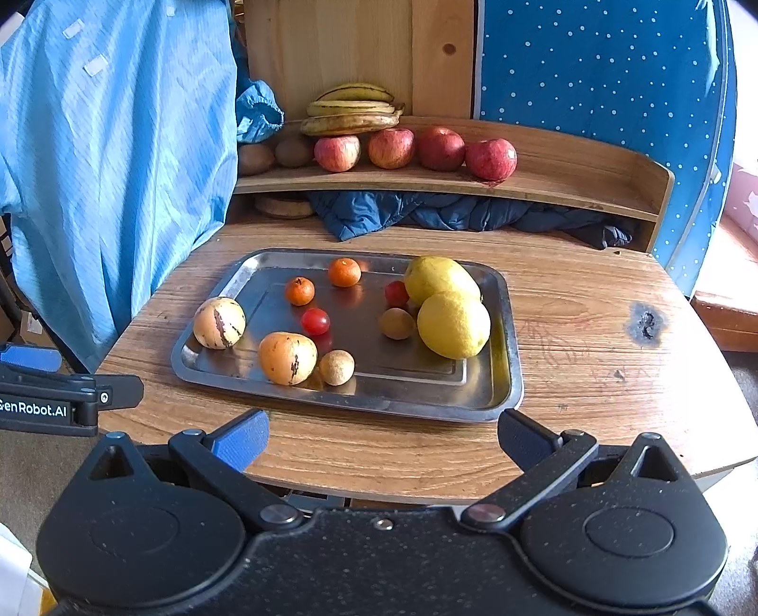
In image terms, the vertical direction the dark blue cloth at (450, 215) must move to reach the pale striped melon at (219, 322) is down.
If the robot picked up the orange fruit at (286, 357), it would carry it to the dark blue cloth at (450, 215) by moving it to the right in the frame.
If the pale striped melon at (219, 322) were picked up and set down at the dark blue cloth at (450, 215), it would have traveled across the image to the right.
Against the dark blue cloth at (450, 215), in depth from the camera, the steel tray at (497, 398) is closer.
The side of the image the steel tray at (497, 398) must move toward to reach the orange fruit at (286, 357) is the left.
Toward the steel tray at (497, 398), the dark blue cloth at (450, 215) must move in the image in this vertical direction: down.
the dark blue cloth at (450, 215) is the destination; in depth from the camera, the orange fruit at (286, 357) goes farther
